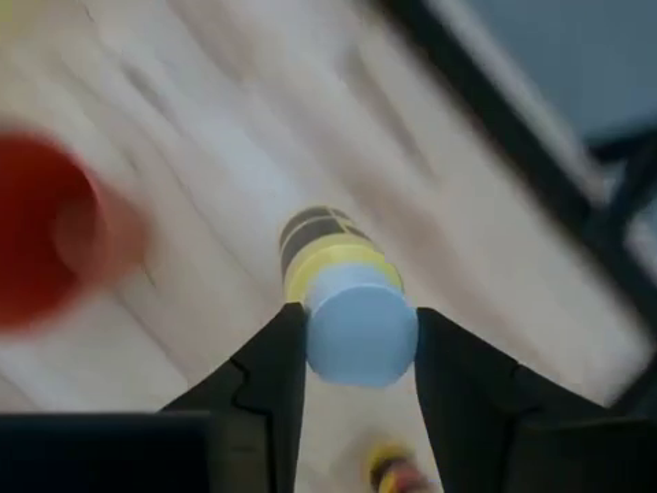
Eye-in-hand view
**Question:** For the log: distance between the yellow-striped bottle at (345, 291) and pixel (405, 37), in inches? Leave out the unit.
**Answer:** 9.9

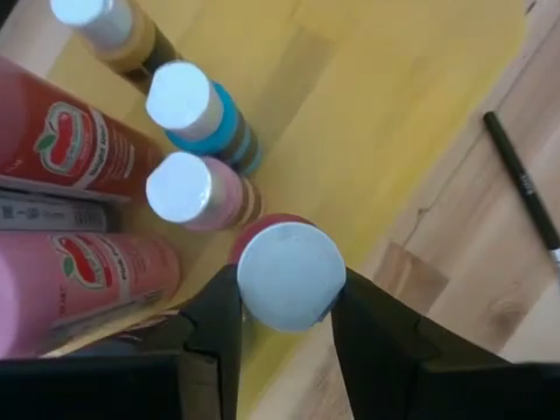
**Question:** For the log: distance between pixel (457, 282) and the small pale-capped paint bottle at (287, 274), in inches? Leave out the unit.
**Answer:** 6.5

